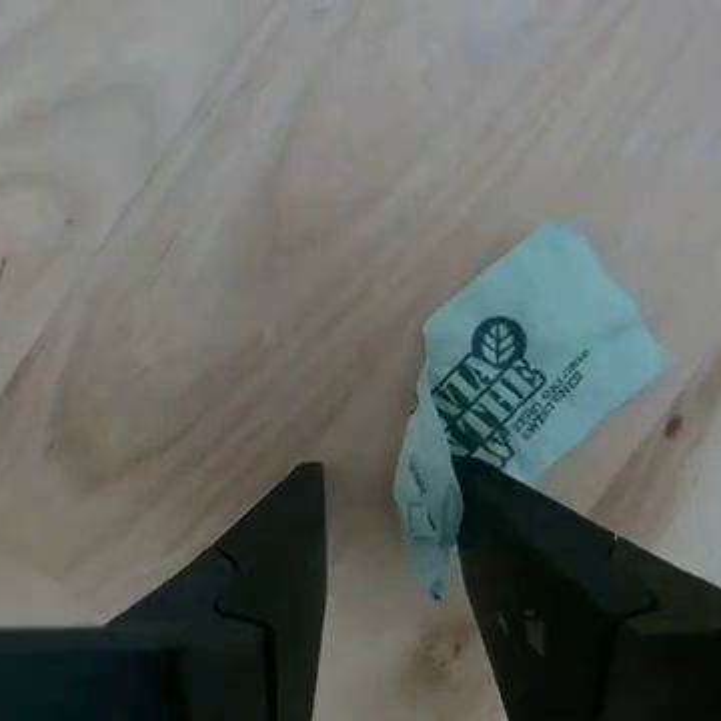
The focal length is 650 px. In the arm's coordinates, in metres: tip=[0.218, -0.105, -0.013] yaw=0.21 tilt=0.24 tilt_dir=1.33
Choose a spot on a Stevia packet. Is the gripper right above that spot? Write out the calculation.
Stevia packet: pixel (517, 391)
Where the gripper would land: (385, 480)
Error right in the image ≈ 0.022 m
Error up in the image ≈ 0.015 m
Image right, in the arm's axes = (cos(yaw), sin(yaw)) = (cos(0.21), sin(0.21)) = (0.978, 0.208)
Image up, in the arm's axes = (-sin(yaw), cos(yaw)) = (-0.208, 0.978)
Move = error right * image right + error up * image up = 0.022 * (0.978, 0.208) + 0.015 * (-0.208, 0.978) = (0.018, 0.019) m
Target = tip + move = (0.218, -0.105) + (0.018, 0.019) = (0.236, -0.086) m
Length of the move = sqrt(0.018^2 + 0.019^2) = 0.026 m
Lined up (within 0.02 m)? 0.026 >= 0.02, so no
